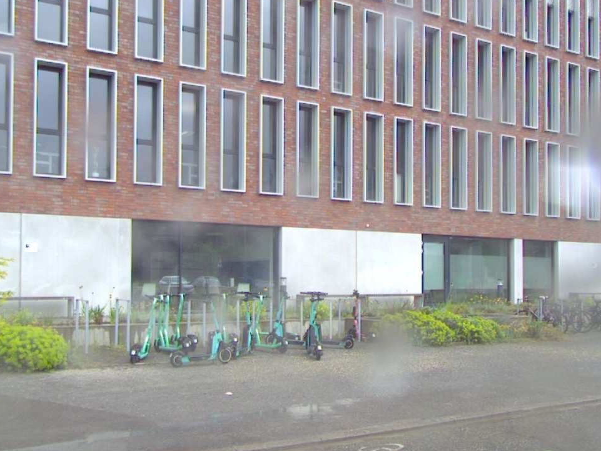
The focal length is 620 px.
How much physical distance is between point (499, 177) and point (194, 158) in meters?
13.1

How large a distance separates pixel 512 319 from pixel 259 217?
762cm

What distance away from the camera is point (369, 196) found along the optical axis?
21.4m

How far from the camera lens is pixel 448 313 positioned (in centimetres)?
1589

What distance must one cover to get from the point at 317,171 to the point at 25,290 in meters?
9.87

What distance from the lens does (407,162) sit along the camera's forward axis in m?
22.7

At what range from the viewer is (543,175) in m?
26.7

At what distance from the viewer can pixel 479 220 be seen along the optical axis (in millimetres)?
24620

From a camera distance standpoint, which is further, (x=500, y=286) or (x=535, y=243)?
(x=535, y=243)

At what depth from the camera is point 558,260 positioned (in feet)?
89.1

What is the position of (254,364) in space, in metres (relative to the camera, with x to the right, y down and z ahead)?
(-0.77, 2.24, 10.17)

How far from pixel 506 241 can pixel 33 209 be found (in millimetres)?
18234

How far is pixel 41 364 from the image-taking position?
365 inches

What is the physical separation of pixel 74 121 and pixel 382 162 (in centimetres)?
1073

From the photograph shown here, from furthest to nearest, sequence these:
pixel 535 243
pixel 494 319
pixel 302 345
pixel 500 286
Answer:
pixel 535 243 > pixel 500 286 > pixel 494 319 > pixel 302 345

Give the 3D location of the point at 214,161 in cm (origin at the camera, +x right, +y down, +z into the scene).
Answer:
(-256, -182, 1822)

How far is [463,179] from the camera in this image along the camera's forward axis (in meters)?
24.0

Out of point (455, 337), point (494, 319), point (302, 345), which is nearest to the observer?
point (302, 345)

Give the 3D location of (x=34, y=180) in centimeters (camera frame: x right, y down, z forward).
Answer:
(-683, -113, 1523)

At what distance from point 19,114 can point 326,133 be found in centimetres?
965

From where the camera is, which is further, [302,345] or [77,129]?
[77,129]

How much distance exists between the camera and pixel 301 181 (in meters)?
20.6
